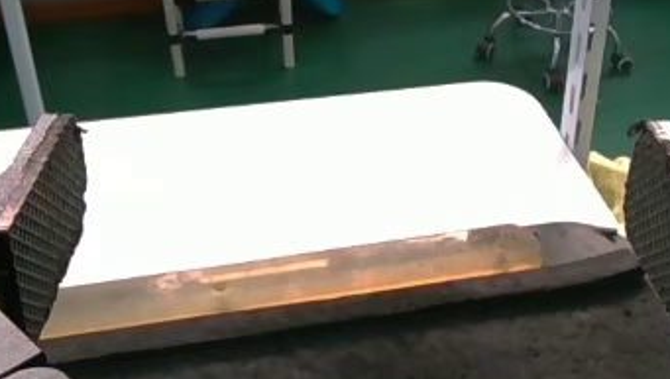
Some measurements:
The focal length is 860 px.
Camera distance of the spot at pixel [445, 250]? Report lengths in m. 0.615
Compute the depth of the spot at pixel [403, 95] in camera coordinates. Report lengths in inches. 31.8
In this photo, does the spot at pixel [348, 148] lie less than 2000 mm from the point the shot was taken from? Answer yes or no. yes
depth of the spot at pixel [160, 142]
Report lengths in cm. 74.6
